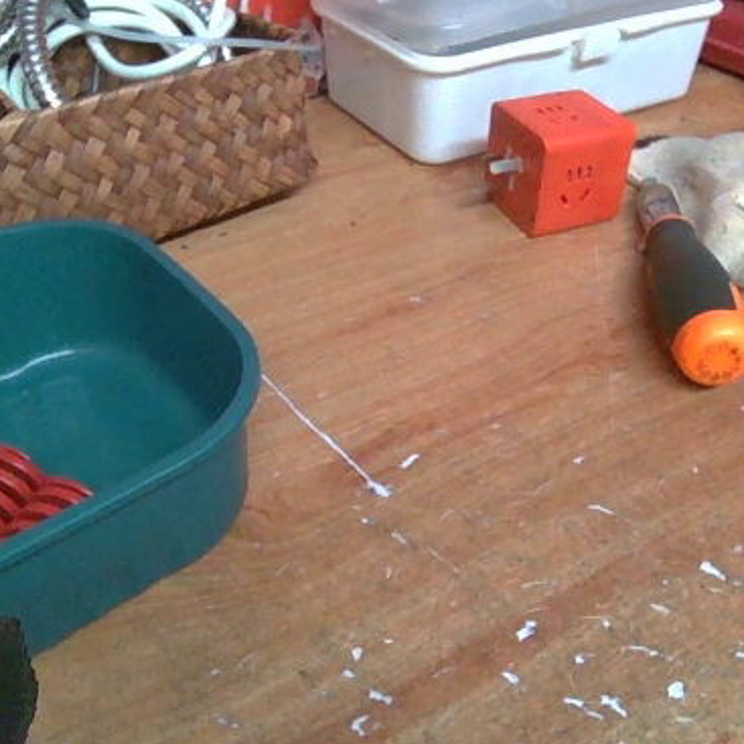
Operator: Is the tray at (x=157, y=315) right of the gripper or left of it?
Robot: left
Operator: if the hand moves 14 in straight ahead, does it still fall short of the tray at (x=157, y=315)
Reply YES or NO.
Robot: NO
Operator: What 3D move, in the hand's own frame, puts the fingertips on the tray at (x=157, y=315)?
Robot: left 4.1 in / down 1.8 in / forward 9.0 in
